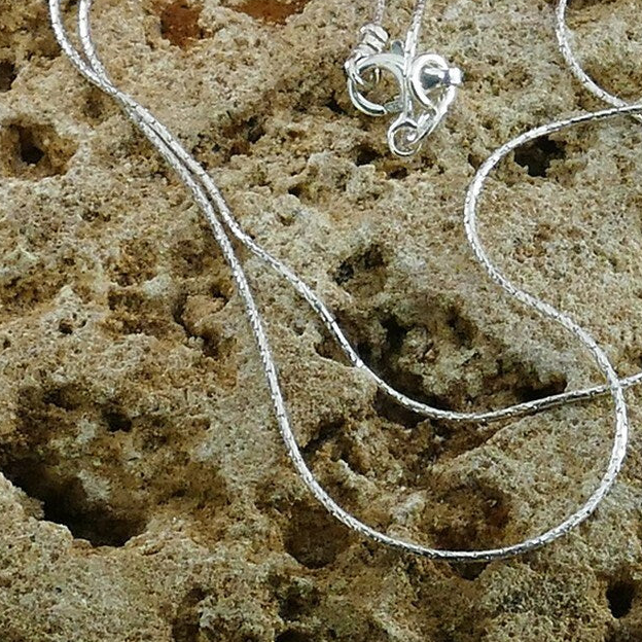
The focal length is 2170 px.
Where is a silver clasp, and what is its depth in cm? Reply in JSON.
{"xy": [412, 87], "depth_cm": 21.4}
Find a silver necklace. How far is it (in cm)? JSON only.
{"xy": [408, 135], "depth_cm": 21.5}
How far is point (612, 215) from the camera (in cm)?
21.2
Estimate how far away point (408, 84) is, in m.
0.214
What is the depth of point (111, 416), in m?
0.200
